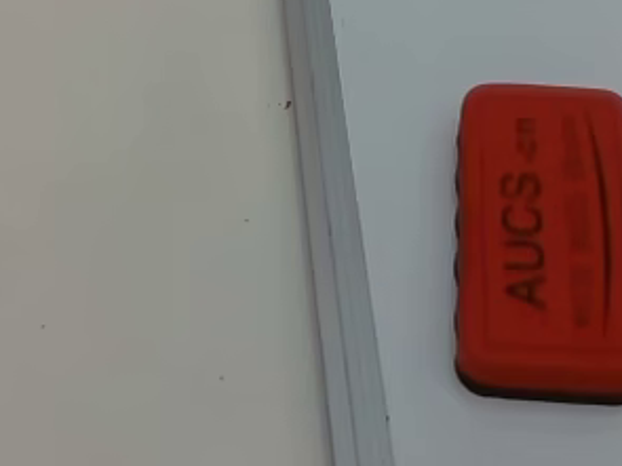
The estimated depth of the eraser at 551,243 from the camera is 31.9 centimeters.
The straight-line distance between the eraser at 551,243 and the point at 220,418 is 9.3 centimeters.
Looking through the camera, the point at 604,323 is about 30.9 centimeters away.
By my estimate, the point at 344,275 is 33.5 centimeters from the camera.
The estimated distance from the point at 306,412 to the point at 344,275 is 3.9 centimeters.
The point at 570,319 lies at roughly 30.9 centimeters from the camera.
The straight-line distance between the point at 74,51 and the point at 3,304 is 8.6 centimeters.
